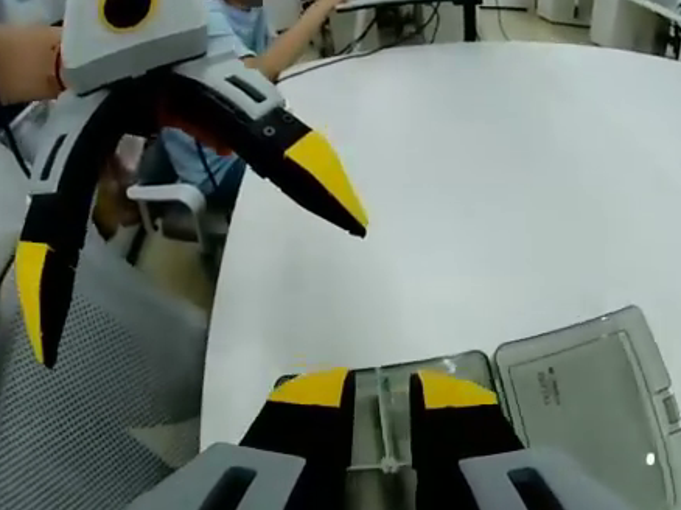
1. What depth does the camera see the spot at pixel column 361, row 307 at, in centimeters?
around 23.7 cm
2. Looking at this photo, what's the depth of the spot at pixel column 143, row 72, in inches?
around 4.9 in
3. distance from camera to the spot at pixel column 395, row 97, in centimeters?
around 42.4 cm
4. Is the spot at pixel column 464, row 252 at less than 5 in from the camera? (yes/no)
no
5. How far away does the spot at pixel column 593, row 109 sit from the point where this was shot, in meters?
around 0.334 m
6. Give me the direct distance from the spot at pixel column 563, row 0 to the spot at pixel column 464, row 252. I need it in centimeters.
around 471.0 cm
